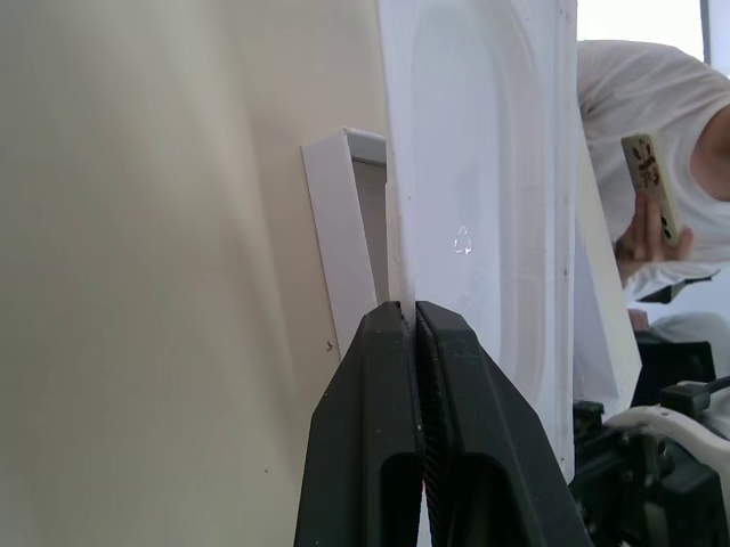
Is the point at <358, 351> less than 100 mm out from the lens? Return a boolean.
true
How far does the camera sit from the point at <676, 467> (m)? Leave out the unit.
0.17
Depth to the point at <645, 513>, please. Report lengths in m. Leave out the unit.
0.17
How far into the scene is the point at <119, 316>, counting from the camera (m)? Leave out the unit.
0.11
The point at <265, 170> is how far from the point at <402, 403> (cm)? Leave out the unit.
12
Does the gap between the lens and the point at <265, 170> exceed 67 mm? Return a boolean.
true
